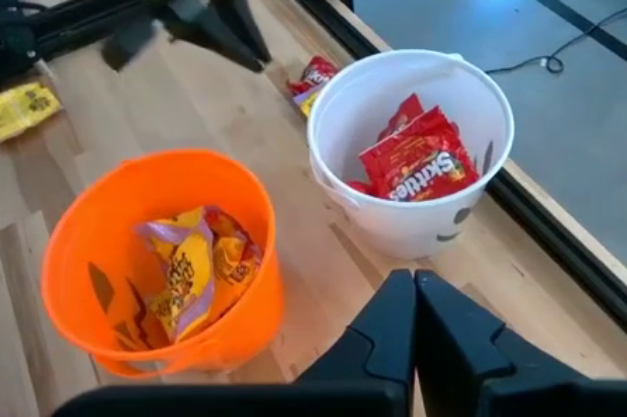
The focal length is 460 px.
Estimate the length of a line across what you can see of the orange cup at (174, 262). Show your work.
True span ≈ 14.5 cm
Endpoints: (42, 274), (275, 253)
Apparent span = √((275 - 42)² + (274 - 253)²) = 234 px
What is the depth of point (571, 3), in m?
1.911
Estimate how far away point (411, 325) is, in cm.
7.6
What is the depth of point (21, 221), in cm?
43.6
